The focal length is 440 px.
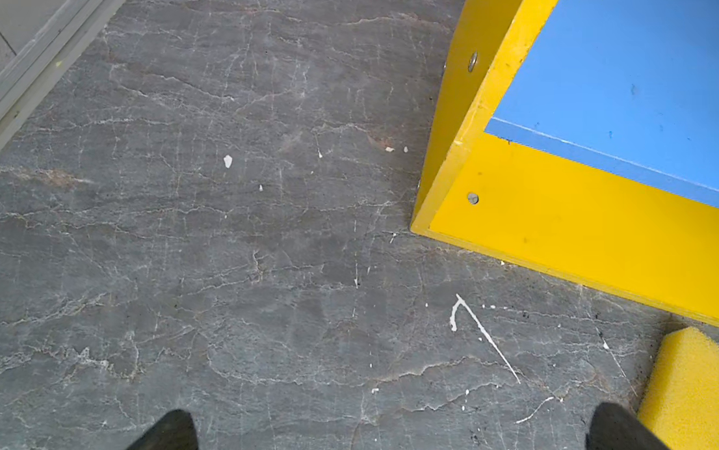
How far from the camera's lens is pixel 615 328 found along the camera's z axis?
328mm

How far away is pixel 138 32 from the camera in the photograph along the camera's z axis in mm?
388

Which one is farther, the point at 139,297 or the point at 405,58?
the point at 405,58

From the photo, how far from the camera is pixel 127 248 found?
0.316 m

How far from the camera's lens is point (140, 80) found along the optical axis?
36.9 centimetres

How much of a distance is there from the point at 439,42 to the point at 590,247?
0.231 metres

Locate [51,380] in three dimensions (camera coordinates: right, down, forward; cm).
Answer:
(-18.1, 8.5, 28.2)

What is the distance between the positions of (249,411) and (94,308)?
0.118 meters

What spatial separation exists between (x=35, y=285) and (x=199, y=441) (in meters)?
0.143

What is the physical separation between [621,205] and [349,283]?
238 millimetres

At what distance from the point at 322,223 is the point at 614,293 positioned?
236mm

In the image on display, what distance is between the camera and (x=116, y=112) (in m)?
0.356

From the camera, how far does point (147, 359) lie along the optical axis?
291 millimetres

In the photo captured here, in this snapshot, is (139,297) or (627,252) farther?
(627,252)

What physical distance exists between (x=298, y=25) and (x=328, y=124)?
0.362 ft

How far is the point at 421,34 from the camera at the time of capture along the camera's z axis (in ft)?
1.397

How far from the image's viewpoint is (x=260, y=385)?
291mm

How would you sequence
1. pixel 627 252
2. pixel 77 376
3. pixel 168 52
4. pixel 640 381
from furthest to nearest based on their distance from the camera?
pixel 168 52, pixel 627 252, pixel 640 381, pixel 77 376

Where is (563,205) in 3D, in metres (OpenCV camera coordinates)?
(0.171, -0.016, 0.351)

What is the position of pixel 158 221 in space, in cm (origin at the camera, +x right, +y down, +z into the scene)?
(-14.2, -0.4, 32.6)

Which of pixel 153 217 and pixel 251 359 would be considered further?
pixel 153 217

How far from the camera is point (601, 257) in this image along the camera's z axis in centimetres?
33.7

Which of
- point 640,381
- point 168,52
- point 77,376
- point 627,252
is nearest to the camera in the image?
point 77,376
